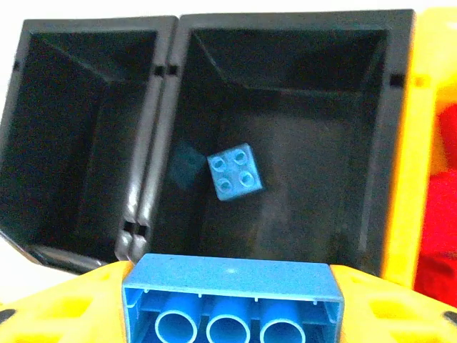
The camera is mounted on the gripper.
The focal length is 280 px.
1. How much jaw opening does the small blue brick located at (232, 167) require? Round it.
Somewhere near 3 centimeters.
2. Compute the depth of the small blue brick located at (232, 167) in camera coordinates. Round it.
Approximately 20 centimeters.
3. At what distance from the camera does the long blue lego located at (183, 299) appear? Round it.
Looks like 8 centimeters.
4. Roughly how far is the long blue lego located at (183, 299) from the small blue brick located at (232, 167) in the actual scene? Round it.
About 13 centimeters apart.
